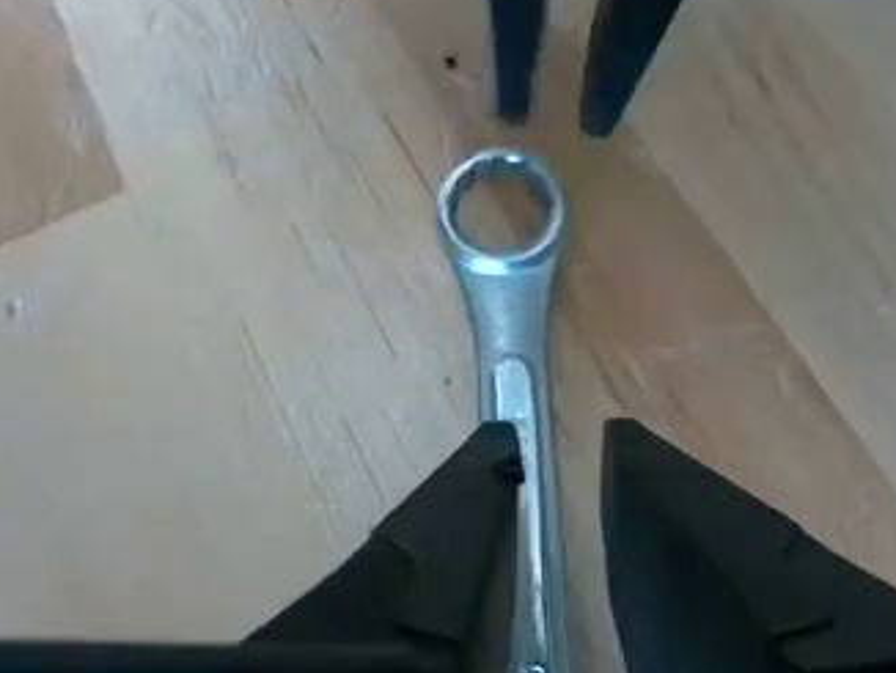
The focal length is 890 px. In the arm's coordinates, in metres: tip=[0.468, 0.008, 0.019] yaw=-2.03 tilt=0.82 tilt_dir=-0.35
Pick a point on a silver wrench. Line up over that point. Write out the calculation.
Silver wrench: pixel (515, 366)
Going straight down, the gripper lands at: (575, 506)
Error right in the image ≈ -0.009 m
Error up in the image ≈ 0.022 m
Image right, in the arm's axes = (cos(yaw), sin(yaw)) = (cos(-2.03), sin(-2.03)) = (-0.443, -0.896)
Image up, in the arm's axes = (-sin(yaw), cos(yaw)) = (0.896, -0.443)
Move = error right × image right + error up × image up = -0.009 × (-0.443, -0.896) + 0.022 × (0.896, -0.443) = (0.024, -0.002) m
Goal = tip + move = (0.468, 0.008) + (0.024, -0.002) = (0.492, 0.006) m
Distance to move = √(0.024² + (-0.002)²) = 0.024 m
Lined up before the move (within 0.02 m)? 0.024 ≥ 0.02, so no
